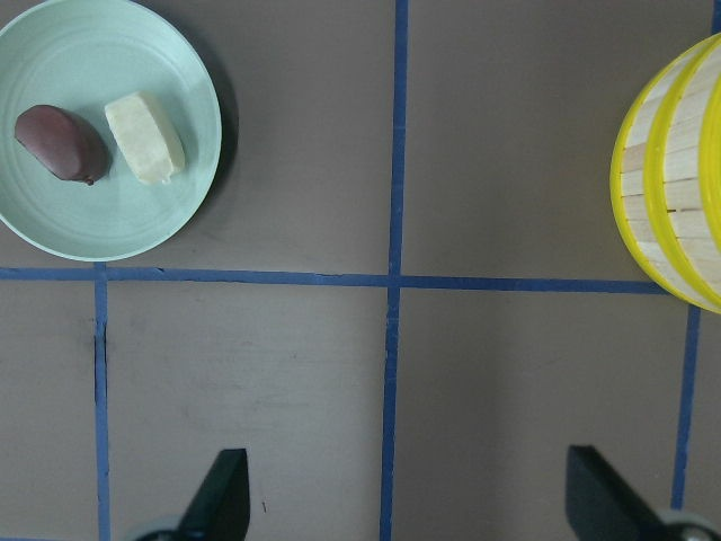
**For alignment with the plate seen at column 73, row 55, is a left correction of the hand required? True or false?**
true

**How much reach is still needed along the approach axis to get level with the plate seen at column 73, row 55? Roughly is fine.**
0.27 m

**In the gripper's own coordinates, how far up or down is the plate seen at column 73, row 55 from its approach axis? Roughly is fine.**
0.20 m up

